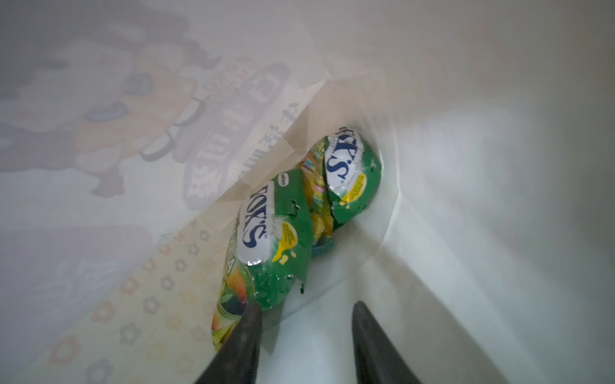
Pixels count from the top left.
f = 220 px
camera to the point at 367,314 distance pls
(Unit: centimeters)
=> The depth is 8.4 cm.
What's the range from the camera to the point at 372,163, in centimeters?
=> Its depth is about 19.7 cm.
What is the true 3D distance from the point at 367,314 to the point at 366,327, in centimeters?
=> Estimated: 0.6 cm.
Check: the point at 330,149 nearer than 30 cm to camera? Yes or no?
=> Yes.
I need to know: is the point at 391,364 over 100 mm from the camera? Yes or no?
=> No.
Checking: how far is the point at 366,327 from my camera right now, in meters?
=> It's 0.078 m away.
